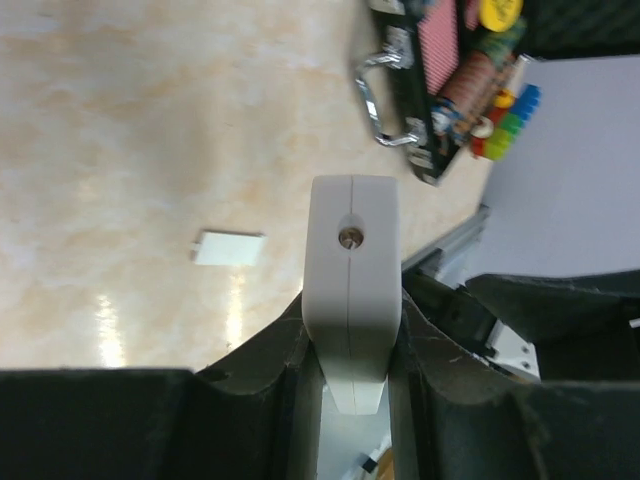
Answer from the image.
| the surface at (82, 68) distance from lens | 0.20 meters |
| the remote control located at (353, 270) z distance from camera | 0.09 meters |
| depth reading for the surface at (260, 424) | 0.06 meters |
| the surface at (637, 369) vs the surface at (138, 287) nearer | The surface at (637, 369) |
